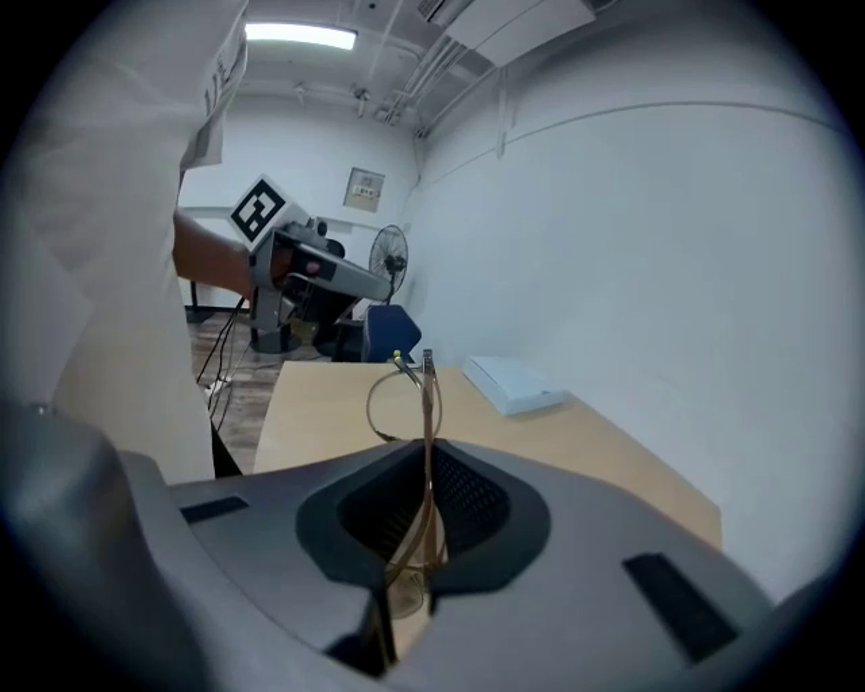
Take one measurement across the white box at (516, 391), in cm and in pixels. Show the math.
True span ≈ 31.6 cm
Edges: (465, 358), (544, 409)
Apparent span = √((544 - 465)² + (409 - 358)²) = 94 px
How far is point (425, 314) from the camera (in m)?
2.00
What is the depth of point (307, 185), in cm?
190.4
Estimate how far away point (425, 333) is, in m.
1.98
